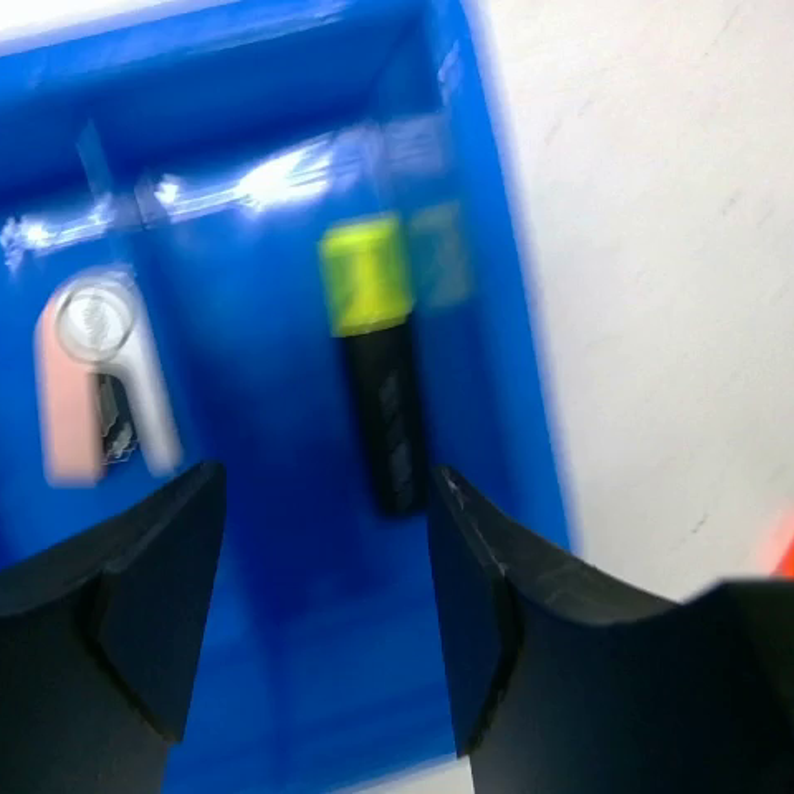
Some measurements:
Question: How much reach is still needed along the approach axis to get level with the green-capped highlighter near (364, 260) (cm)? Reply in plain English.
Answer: About 8.5 cm.

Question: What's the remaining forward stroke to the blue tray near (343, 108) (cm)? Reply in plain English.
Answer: About 12.2 cm, forward only.

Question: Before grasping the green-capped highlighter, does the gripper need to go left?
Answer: no

